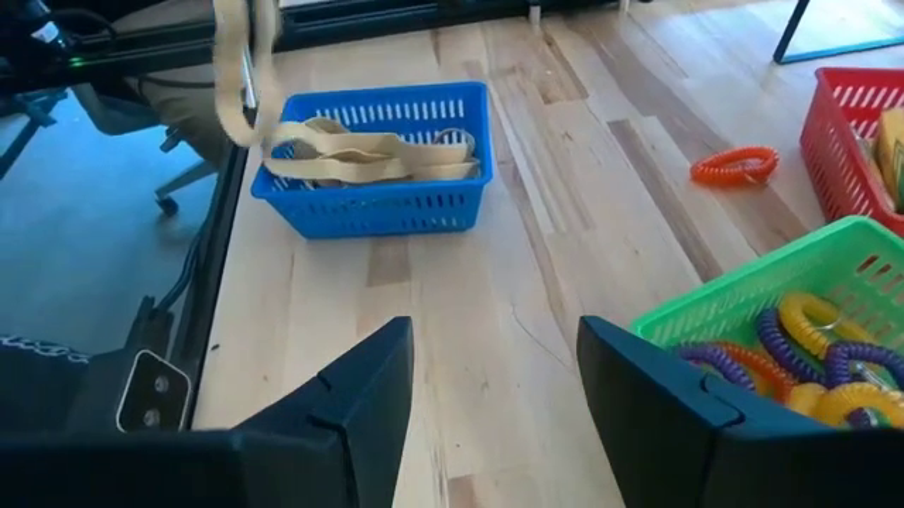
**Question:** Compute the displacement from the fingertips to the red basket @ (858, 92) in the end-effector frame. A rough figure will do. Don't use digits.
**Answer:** right: two hundred seventy-eight millimetres; up: fifty millimetres; forward: two hundred fifty-six millimetres

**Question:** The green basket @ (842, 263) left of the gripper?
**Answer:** no

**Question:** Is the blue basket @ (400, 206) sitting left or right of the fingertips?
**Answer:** left

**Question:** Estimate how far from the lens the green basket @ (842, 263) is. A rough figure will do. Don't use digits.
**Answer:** two hundred forty-eight millimetres

